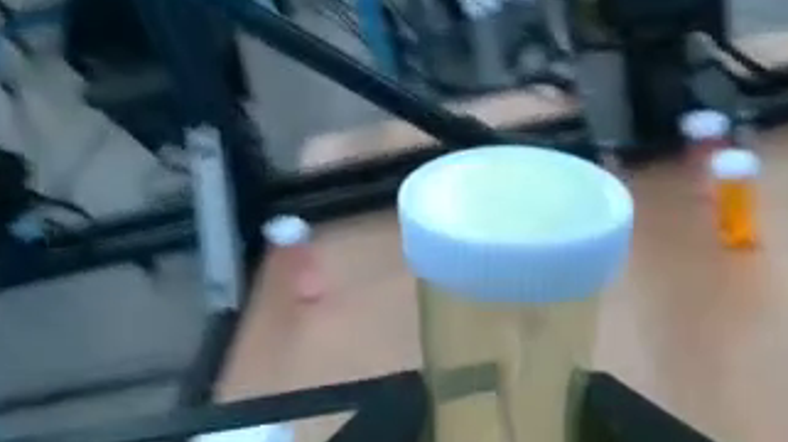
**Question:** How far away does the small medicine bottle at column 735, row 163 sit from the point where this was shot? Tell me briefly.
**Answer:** 49.5 cm, roughly.

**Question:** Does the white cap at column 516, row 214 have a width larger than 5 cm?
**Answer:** no

